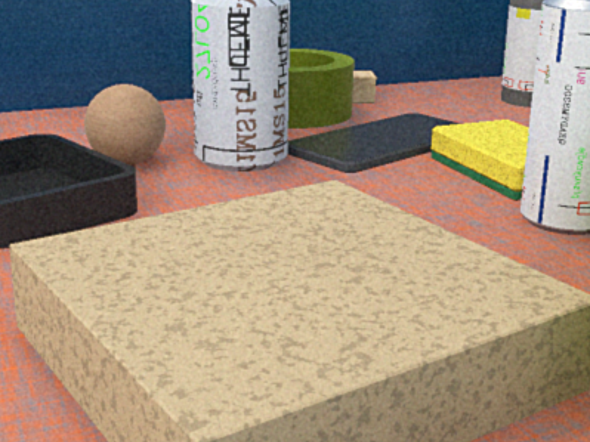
State how much farther from the camera the cube at (x=364, y=87) is than the surface at (x=552, y=148). No need to be exact.
Answer: Approximately 32cm.
State how much farther from the camera the surface at (x=392, y=62) is than the jar at (x=240, y=67). No need to be exact.
Answer: Approximately 31cm.
State how much farther from the camera the ball at (x=124, y=123) is than the surface at (x=59, y=349). No need to be exact.
Answer: Approximately 25cm.
State how much farther from the camera the surface at (x=581, y=207) is than the surface at (x=45, y=311). No need to be exact.
Answer: Approximately 15cm.
